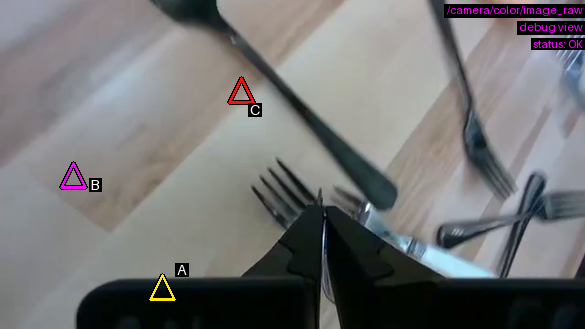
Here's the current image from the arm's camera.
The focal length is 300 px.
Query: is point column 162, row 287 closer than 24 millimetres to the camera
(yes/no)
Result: no
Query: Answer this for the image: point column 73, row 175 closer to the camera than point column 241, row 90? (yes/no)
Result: yes
